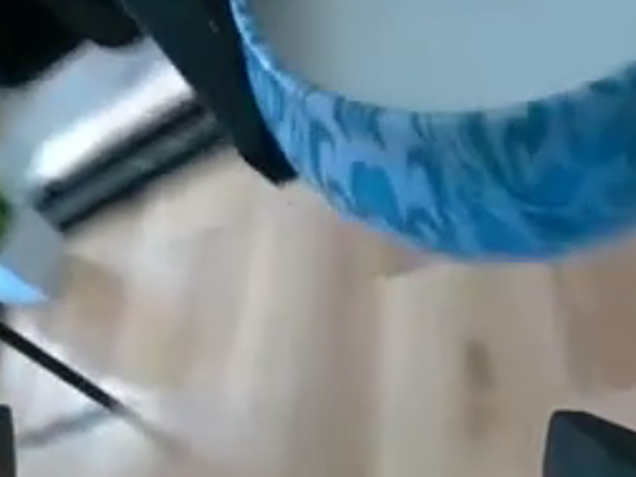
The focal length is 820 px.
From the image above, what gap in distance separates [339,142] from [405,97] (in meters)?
0.011

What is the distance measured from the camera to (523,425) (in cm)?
35.1

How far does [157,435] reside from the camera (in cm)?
49.2

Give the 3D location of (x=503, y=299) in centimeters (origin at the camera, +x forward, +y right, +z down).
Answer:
(40.1, 8.6, 3.0)

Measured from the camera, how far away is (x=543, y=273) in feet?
1.297

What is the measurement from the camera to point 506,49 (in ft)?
0.311

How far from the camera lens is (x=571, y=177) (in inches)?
3.37

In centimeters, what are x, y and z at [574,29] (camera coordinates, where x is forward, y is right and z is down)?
(9.3, 2.7, -2.2)

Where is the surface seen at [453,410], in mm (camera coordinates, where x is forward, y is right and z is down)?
(376, 60, 78)

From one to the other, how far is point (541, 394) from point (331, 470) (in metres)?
0.106

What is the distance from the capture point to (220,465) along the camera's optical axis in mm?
443

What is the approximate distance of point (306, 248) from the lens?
521 millimetres

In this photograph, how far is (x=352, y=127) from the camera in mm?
87

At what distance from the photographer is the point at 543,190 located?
8.6cm

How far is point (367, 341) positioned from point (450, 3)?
1.133ft

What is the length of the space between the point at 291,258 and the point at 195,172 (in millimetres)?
186

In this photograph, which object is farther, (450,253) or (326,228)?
(326,228)

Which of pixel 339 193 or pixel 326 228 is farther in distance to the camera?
pixel 326 228

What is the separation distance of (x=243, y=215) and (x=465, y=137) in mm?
510

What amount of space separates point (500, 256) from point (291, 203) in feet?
1.543
